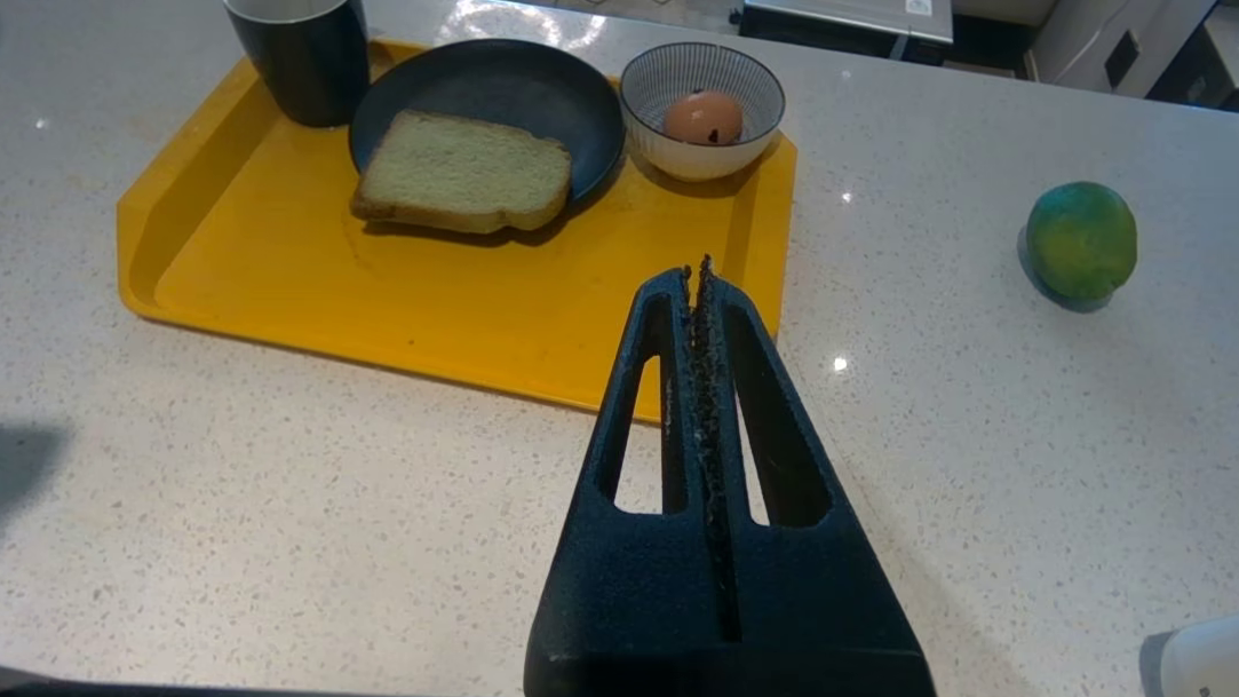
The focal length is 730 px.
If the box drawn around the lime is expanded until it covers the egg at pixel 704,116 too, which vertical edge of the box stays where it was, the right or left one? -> right
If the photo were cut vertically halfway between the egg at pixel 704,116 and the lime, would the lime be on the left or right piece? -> right
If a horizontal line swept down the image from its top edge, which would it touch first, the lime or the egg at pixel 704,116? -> the egg
